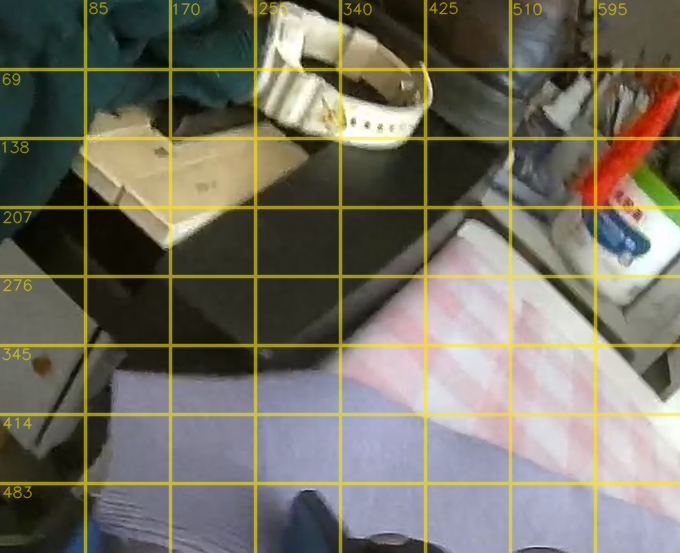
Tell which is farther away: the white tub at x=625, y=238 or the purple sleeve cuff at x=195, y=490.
white tub
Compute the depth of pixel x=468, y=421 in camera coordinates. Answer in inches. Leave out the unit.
10.3
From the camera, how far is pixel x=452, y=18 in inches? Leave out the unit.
13.5
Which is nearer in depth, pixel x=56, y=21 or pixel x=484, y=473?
pixel x=56, y=21
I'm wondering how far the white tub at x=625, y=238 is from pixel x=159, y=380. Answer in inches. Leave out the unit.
16.3
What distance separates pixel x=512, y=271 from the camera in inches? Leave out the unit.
16.9
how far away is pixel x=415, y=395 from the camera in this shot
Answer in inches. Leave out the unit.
9.9
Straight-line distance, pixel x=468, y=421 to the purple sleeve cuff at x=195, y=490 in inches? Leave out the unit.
5.3
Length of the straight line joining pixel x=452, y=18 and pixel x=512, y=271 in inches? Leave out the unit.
6.4
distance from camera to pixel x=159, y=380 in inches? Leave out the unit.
7.0
